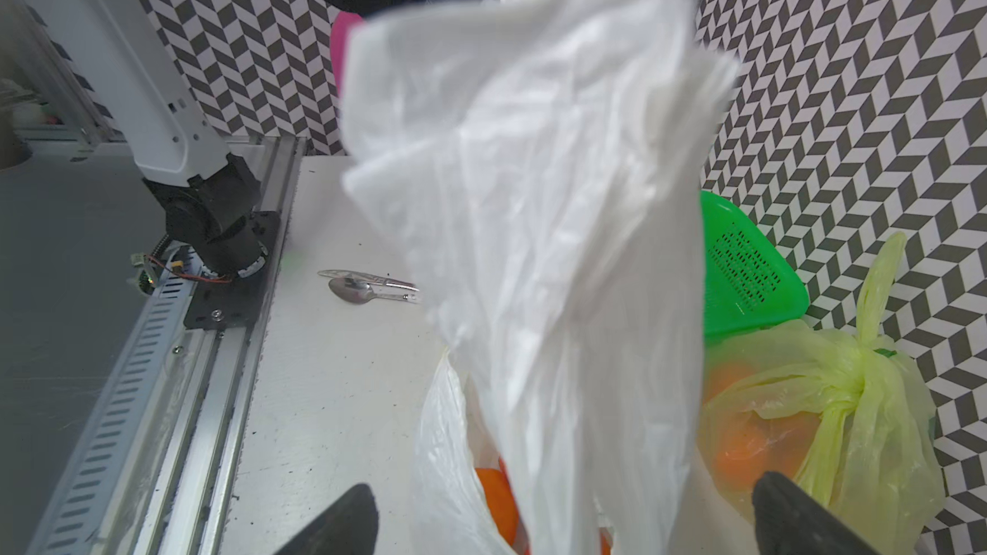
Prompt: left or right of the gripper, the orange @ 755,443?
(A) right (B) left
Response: (A) right

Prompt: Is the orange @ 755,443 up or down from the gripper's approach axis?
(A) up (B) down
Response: (B) down

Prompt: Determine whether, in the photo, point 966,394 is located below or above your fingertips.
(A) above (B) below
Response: (A) above

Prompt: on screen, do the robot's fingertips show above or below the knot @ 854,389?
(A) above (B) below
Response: (B) below

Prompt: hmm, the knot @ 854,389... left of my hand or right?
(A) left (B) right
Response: (B) right

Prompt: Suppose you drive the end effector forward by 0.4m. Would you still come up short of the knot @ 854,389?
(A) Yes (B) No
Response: (B) No

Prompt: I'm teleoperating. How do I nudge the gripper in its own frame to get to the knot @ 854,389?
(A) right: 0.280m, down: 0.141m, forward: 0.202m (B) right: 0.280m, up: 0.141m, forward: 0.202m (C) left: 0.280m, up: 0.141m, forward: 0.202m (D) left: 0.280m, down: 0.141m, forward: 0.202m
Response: (A) right: 0.280m, down: 0.141m, forward: 0.202m

